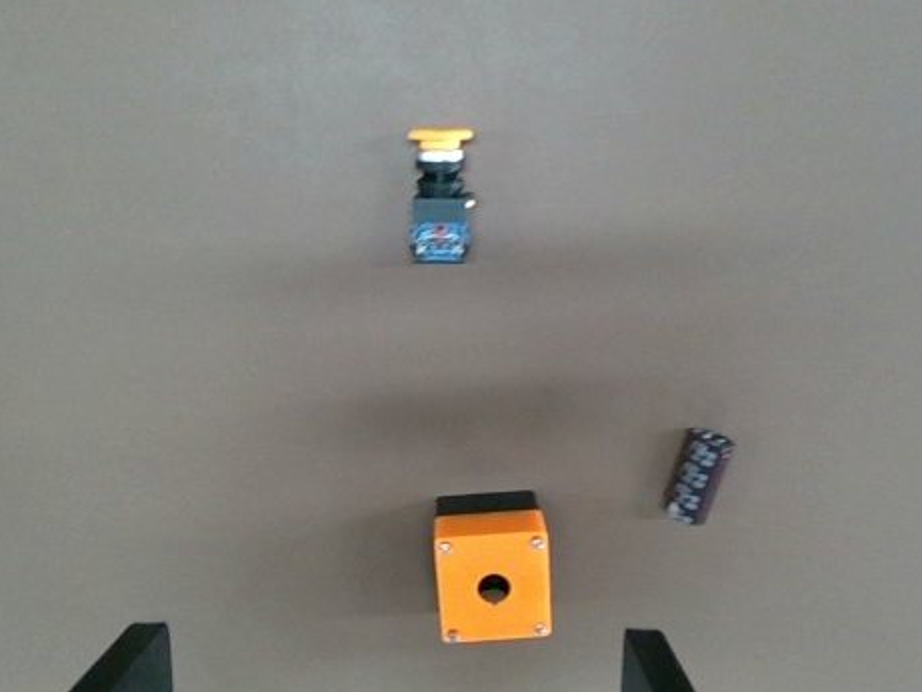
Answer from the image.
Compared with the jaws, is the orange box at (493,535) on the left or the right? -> It's right for the orange box at (493,535).
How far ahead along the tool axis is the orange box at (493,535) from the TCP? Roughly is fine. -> 32 cm in the pointing direction.
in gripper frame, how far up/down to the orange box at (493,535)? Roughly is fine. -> It's 9 cm down in the gripper's frame.
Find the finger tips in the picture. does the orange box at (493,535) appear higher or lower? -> In the picture, the orange box at (493,535) appears higher than the finger tips.
